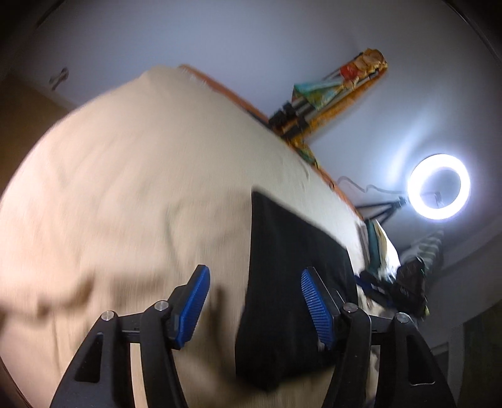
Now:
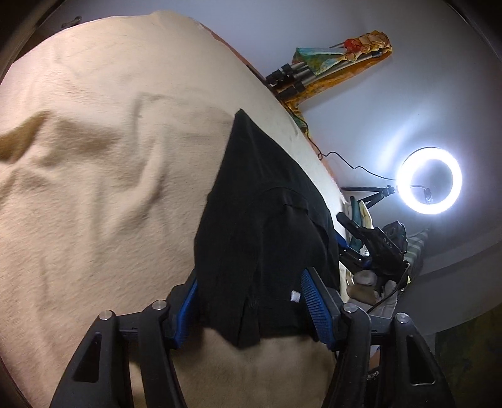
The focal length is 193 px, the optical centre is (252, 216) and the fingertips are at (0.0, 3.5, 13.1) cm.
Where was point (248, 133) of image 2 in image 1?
[267, 215]
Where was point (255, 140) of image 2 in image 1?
[273, 220]
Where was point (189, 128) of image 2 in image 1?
[216, 230]
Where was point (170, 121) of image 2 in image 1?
[199, 229]
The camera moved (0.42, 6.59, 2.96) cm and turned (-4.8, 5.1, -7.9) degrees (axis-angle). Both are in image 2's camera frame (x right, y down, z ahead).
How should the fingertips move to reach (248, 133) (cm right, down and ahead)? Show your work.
Same point in image 1: (267, 215)
Lens distortion: too large to triangulate
Estimated depth ≈ 19.2 cm
Right of the camera ≈ -0.5 cm
Down from the camera ≈ -8.9 cm
From the fingertips = (right, down, depth) − fingertips = (-0.5, -8.9, 19.2) − (0.0, 3.5, 13.1) = (-0.5, -12.4, 6.1) cm
Is that point where the fingertips would close? no
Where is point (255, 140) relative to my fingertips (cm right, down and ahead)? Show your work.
Same point in image 1: (273, 220)
Lens distortion: small
Corrected for the turn = (273, 220) rotated by (4.8, -5.1, 7.9) degrees = (256, 206)
Parallax in y = 206 − 140 = 66 px
Pixels from centre = 206 − 216 = -10 px
Depth = (focal length × move down − pixels from centre × move ahead) ÷ parallax = (193 × 6.59 − (-10) × 2.96) ÷ 66 = (1271.87 − (-29.6)) ÷ 66 = 1301.47 ÷ 66 = 19.7 cm
Right of the camera ≈ 0.2 cm
Down from the camera ≈ -8.2 cm
From the fingertips = (right, down, depth) − fingertips = (0.2, -8.2, 19.7) − (0.0, 3.5, 13.1) = (0.2, -11.7, 6.6) cm
Is that point where the fingertips would close? no
